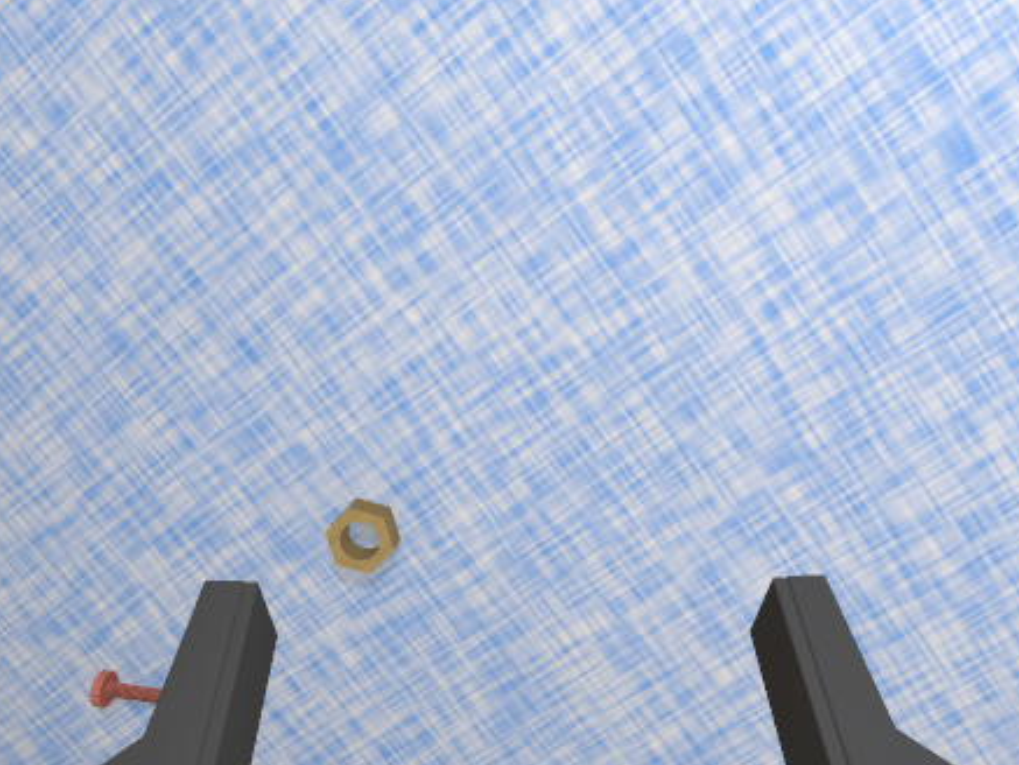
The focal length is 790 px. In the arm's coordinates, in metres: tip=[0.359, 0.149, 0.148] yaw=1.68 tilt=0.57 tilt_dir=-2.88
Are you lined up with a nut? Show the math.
Nut: at (350, 549)
Going straight down, the gripper lands at: (538, 431)
Offset right in the picture: about -0.058 m
Offset up in the picture: about -0.038 m
Picture right, in the arm's axes = (cos(yaw), sin(yaw)) = (cos(1.68), sin(1.68)) = (-0.109, 0.994)
Picture up, in the arm's axes = (-sin(yaw), cos(yaw)) = (-0.994, -0.109)
Move = offset right * picture right + offset up * picture up = -0.058 * (-0.109, 0.994) + (-0.038) * (-0.994, -0.109) = (0.044, -0.054) m
Goal = tip + move = (0.359, 0.149) + (0.044, -0.054) = (0.403, 0.095) m
Length of the move = sqrt(0.044^2 + (-0.054)^2) = 0.070 m
Lined up (within 0.02 m)? 0.070 >= 0.02, so no
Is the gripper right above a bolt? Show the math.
Bolt: at (115, 689)
Going straight down, the gripper lands at: (538, 431)
Offset right in the picture: about -0.141 m
Offset up in the picture: about -0.089 m
Picture right, in the arm's axes = (cos(yaw), sin(yaw)) = (cos(1.68), sin(1.68)) = (-0.109, 0.994)
Picture up, in the arm's axes = (-sin(yaw), cos(yaw)) = (-0.994, -0.109)
Move = offset right * picture right + offset up * picture up = -0.141 * (-0.109, 0.994) + (-0.089) * (-0.994, -0.109) = (0.104, -0.130) m
Goal = tip + move = (0.359, 0.149) + (0.104, -0.130) = (0.463, 0.019) m
Length of the move = sqrt(0.104^2 + (-0.130)^2) = 0.166 m
Lined up (within 0.02 m)? 0.166 >= 0.02, so no
